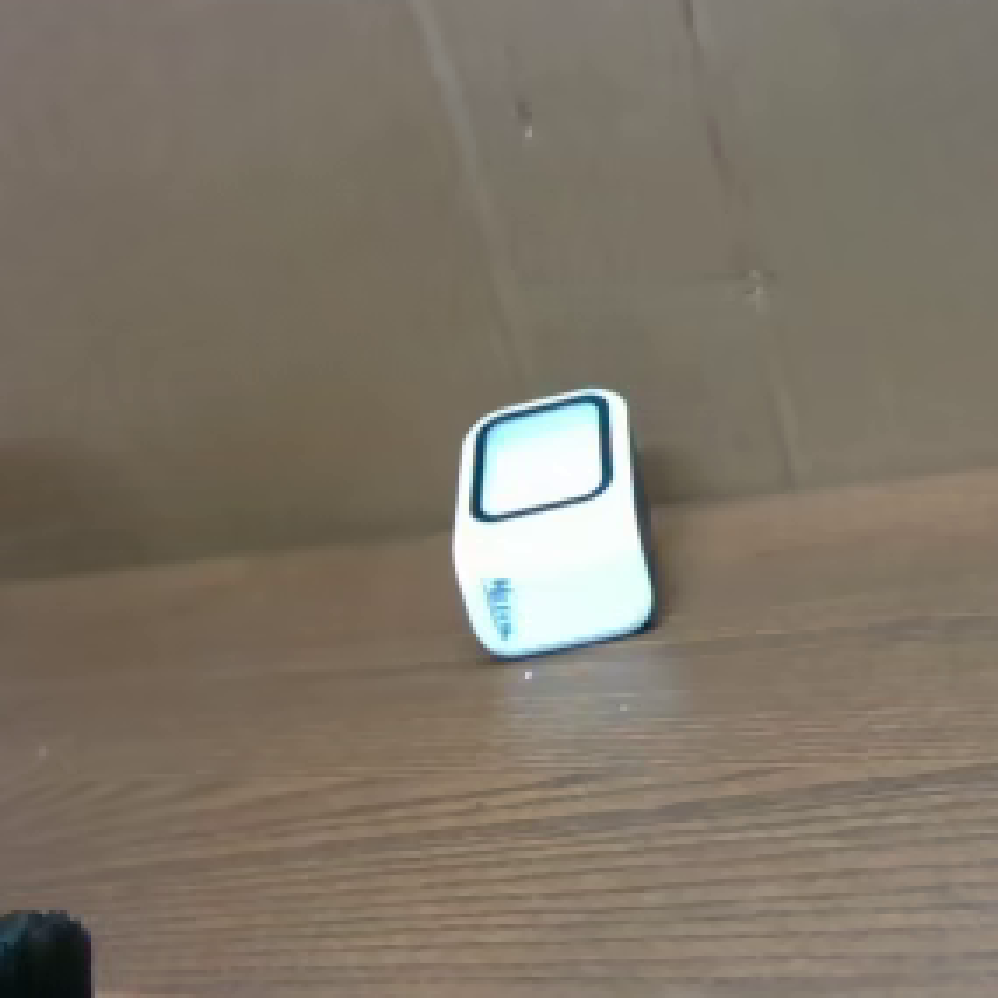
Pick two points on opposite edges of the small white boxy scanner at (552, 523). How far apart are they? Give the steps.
Physical size ≈ 9.0 cm
Edge pixels: (458, 541), (643, 506)
Size in the image = √((643 - 458)² + (541 - 506)²) = 188 px
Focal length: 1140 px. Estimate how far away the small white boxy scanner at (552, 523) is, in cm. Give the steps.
Depth = focal length × physical size / size in the image = 1140 × 9.0 / 188 = 54.6 cm
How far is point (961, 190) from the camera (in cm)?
55.5
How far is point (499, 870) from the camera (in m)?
0.413
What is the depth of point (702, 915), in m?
0.366
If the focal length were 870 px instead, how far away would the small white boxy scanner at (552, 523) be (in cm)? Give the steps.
Depth = focal length × physical size / size in the image = 870 × 9.0 / 188 = 41.6 cm
